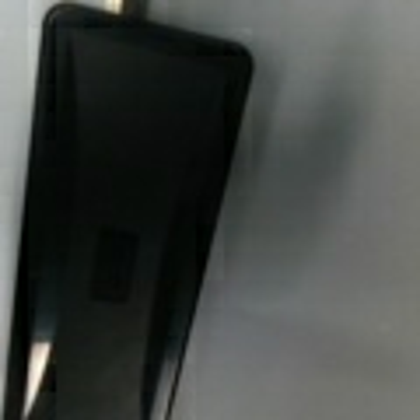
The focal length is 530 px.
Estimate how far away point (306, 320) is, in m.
0.205
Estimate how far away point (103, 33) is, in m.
0.124
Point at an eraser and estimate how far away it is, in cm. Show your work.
Location: (124, 229)
Opposite edges: (27, 210), (212, 229)
Size in pixels = sqrt((212 - 27)^2 + (229 - 210)^2) = 186 px
True size: about 4.7 cm
Depth = focal length * true size / size in pixels = 530 * 4.7 / 186 = 13.4 cm
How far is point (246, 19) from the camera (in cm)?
16.7
